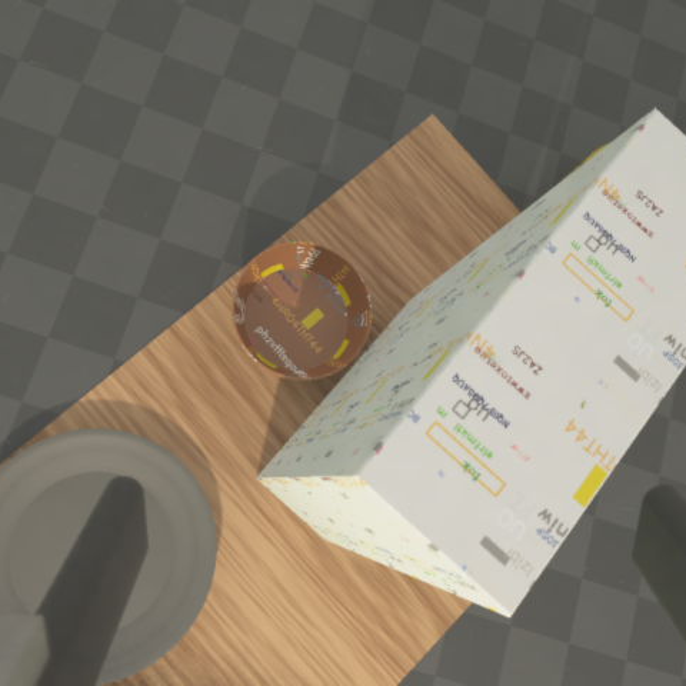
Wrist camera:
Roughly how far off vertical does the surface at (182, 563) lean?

approx. 72°

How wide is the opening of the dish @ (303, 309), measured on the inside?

approx. 0.084 metres

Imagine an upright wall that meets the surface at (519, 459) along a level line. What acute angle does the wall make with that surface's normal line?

approx. 0°

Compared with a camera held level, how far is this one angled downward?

approx. 73°

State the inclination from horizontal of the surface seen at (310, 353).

approx. 0°

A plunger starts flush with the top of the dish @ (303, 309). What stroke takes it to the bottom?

approx. 0.025 metres

